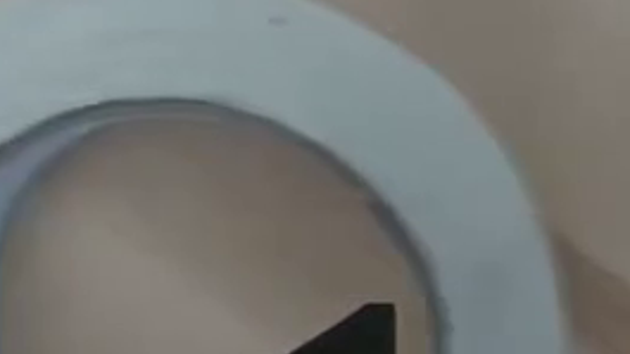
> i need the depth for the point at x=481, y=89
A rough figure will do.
It's roughly 12cm from the lens.
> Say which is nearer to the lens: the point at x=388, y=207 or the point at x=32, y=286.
The point at x=388, y=207.
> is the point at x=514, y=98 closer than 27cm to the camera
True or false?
true
